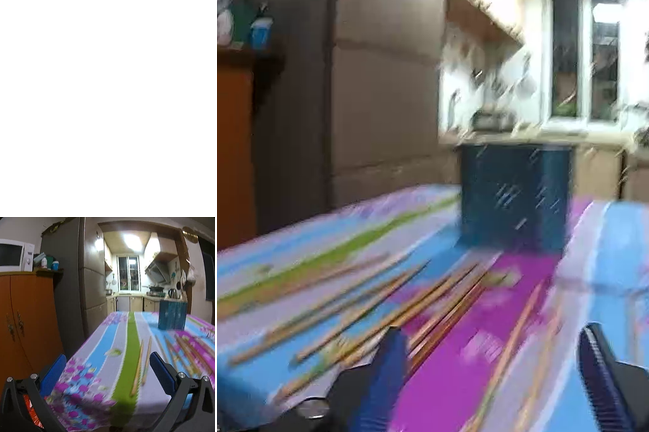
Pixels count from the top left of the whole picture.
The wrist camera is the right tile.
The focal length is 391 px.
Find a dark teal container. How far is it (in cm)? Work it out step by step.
Position in the image: (514, 196)
Endpoints: (460, 194), (570, 199)
Size in the image = √((570 - 460)² + (199 - 194)²) = 110 px
Physical size ≈ 13.9 cm
Depth = focal length · physical size / size in the image = 391 · 13.9 / 110 = 49.4 cm
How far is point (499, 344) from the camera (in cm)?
28.8
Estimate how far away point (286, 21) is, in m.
0.919
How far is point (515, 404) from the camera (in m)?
0.218
